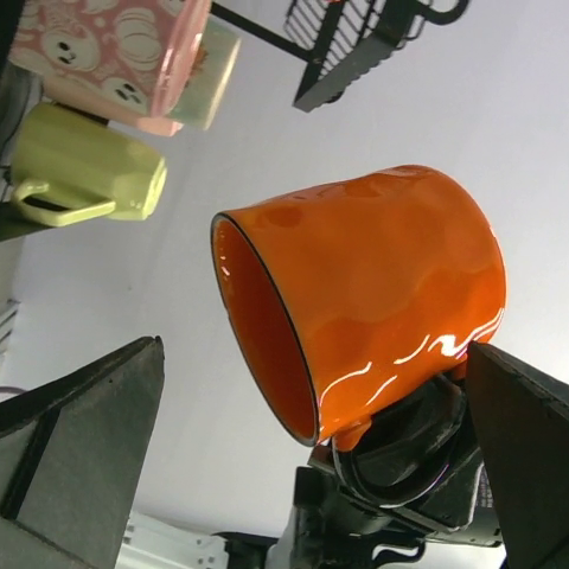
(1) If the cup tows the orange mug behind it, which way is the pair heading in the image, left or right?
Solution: Left.
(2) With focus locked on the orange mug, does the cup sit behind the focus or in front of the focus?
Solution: Behind the focus.
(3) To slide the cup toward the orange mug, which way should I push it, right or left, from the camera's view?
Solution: Right.
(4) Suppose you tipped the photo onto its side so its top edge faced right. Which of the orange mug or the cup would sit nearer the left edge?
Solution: The orange mug.
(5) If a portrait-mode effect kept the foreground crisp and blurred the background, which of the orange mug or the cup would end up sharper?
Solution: The orange mug.
